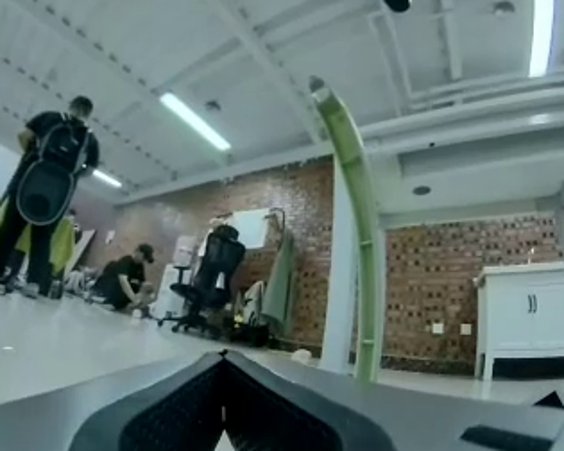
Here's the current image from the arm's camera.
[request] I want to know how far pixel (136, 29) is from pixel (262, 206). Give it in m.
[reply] 2.74 m
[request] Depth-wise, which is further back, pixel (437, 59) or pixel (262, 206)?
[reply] pixel (262, 206)
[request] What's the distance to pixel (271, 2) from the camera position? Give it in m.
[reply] 2.12 m
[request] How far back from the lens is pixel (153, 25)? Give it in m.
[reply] 2.28 m
